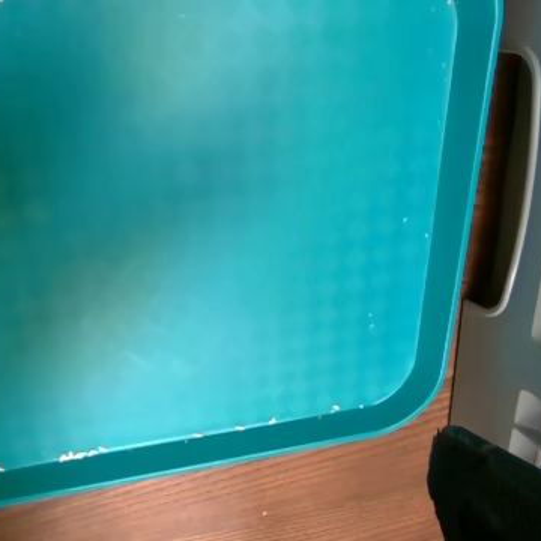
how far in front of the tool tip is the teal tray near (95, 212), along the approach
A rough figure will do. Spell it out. Seventeen centimetres.
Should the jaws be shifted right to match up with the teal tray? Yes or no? No.
